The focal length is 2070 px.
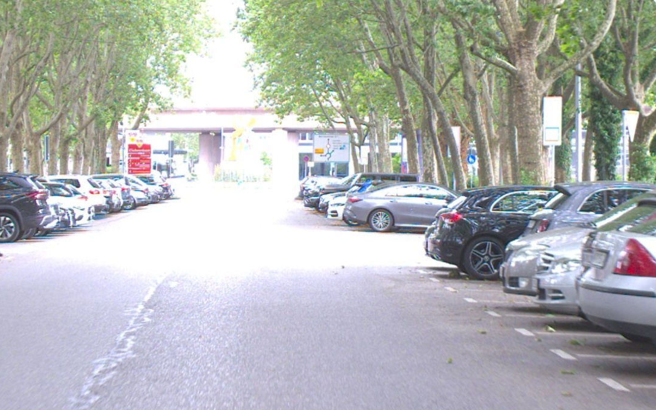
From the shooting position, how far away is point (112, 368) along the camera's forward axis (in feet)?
52.3

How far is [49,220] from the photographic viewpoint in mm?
47369

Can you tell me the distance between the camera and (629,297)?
15.7 meters

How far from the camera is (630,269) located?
15.9 metres

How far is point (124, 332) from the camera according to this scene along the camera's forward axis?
1987cm

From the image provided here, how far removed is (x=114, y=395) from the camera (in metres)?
14.0

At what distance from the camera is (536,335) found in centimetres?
2004

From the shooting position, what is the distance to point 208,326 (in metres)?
20.8
